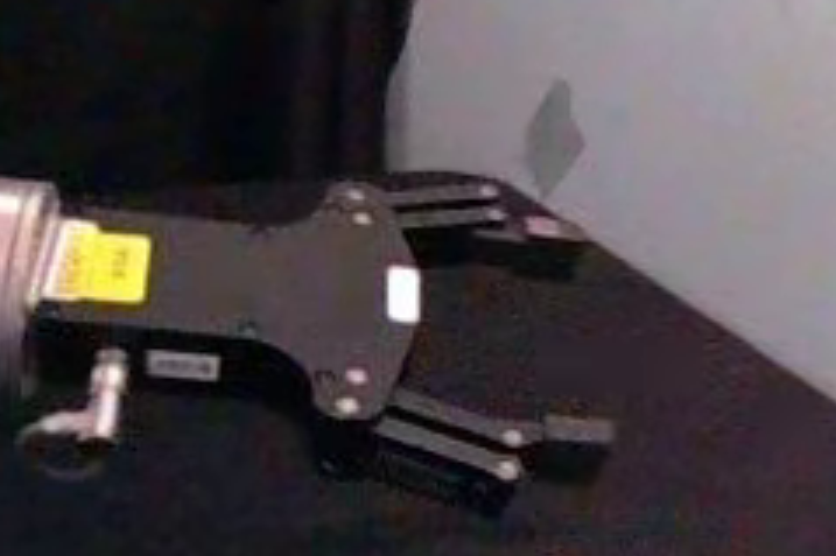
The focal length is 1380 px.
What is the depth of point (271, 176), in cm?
100.6
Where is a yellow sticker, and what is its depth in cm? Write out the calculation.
Location: (96, 264)
Edges: (53, 258), (146, 268)
Apparent size = sqrt((146 - 53)**2 + (268 - 258)**2) = 94 px
Actual size ~ 2.3 cm
Distance = focal length * actual size / apparent size = 1380 * 2.3 / 94 = 33.8 cm
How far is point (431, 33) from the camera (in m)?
0.97
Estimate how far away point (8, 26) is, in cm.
88.3
